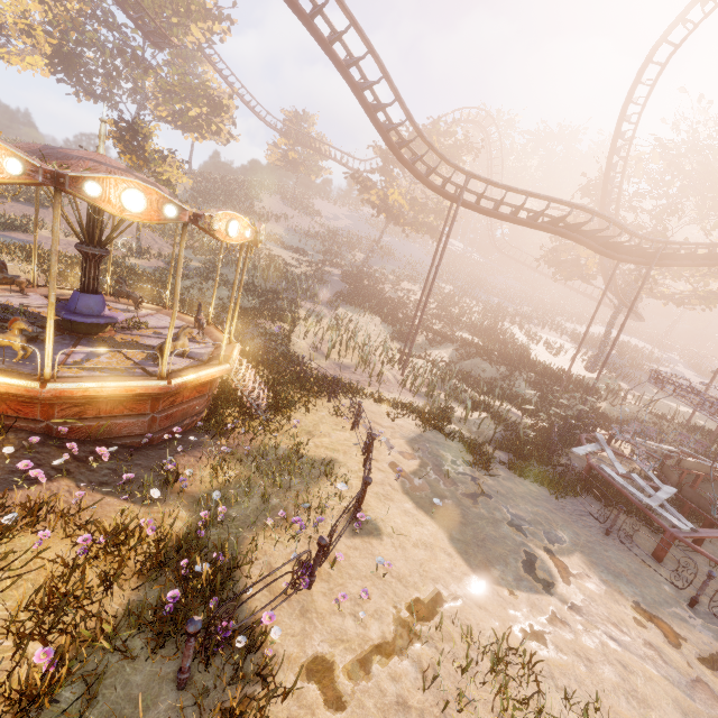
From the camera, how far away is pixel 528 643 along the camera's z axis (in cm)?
579

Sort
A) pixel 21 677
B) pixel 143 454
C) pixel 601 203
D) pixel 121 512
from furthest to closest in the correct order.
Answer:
1. pixel 601 203
2. pixel 143 454
3. pixel 121 512
4. pixel 21 677

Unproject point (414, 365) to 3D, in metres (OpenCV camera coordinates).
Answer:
(3.19, 0.35, 20.64)

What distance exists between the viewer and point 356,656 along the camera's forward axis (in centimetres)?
485

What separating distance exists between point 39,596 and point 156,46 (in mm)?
38581

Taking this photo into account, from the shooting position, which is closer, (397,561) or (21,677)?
(21,677)

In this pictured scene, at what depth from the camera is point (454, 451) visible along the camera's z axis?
11.9m

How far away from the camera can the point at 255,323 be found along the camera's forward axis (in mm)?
18000

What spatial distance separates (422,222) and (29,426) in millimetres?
36218

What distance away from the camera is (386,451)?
34.6 feet

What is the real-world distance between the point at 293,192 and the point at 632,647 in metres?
59.2

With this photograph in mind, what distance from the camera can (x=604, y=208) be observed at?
24875 millimetres

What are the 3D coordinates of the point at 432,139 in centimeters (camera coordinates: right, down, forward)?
(681, -2033, 3328)

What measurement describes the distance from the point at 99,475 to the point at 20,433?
62.3 inches

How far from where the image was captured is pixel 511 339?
31109mm

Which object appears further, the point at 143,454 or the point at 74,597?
the point at 143,454

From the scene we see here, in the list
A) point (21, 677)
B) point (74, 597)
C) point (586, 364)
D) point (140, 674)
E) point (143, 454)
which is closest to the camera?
point (21, 677)

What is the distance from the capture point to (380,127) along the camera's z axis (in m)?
15.0

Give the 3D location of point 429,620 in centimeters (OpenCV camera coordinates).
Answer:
(111, 415, 569)

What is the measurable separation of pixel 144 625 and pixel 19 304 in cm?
988

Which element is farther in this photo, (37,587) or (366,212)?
(366,212)

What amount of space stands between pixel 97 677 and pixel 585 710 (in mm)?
6007

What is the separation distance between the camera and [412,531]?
758 centimetres
